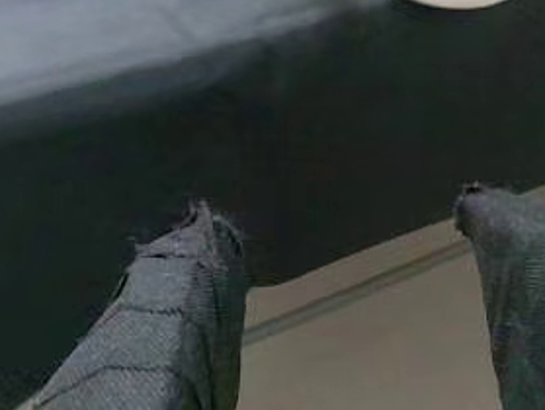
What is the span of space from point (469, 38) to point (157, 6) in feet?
0.380

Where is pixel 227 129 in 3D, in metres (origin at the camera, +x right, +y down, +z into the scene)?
(-0.015, -0.026, 0.272)

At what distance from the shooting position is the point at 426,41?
0.927ft

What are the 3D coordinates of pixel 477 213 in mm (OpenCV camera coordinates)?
(25, 1, 95)

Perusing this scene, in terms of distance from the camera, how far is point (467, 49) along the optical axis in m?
0.290

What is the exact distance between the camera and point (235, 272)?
0.094 metres

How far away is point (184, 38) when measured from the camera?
0.267 meters

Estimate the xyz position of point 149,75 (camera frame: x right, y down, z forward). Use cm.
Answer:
(-4.0, -4.3, 25.7)

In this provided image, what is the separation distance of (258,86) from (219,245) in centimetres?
18.2

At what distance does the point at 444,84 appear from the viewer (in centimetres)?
29.5

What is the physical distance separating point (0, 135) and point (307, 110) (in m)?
0.102

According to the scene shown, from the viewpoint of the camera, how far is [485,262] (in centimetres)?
9.5

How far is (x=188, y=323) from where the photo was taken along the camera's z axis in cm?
7.7

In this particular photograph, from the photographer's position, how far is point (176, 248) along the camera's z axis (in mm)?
88

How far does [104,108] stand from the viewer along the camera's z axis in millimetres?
253

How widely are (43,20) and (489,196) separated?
22.3 cm
